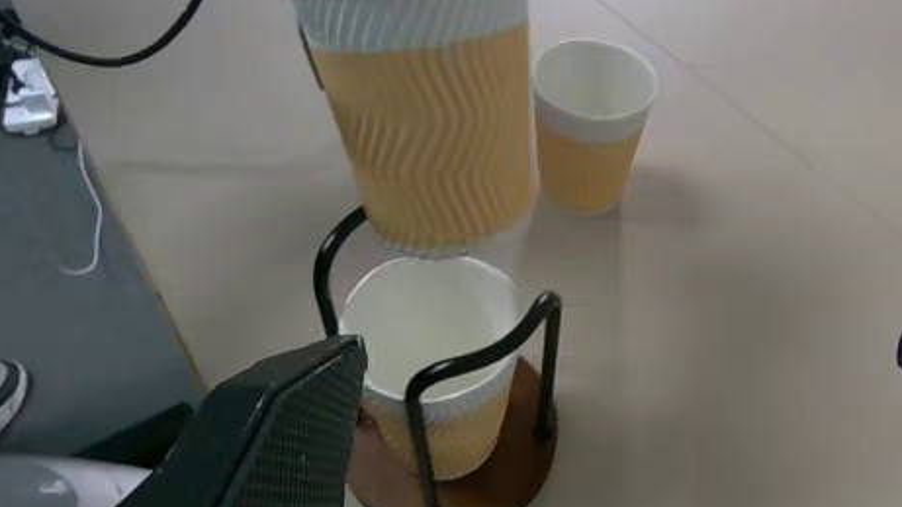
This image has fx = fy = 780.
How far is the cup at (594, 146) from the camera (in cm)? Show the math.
Real size ≈ 9.7 cm
Edges: (594, 42), (594, 212)
Apparent size = 212 − 42 = 170 px
Distance from the camera = focal length × real size / apparent size = 780 × 9.7 / 170 = 44.5 cm
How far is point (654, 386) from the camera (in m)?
0.388
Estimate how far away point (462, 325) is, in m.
0.288
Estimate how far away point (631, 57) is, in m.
0.430
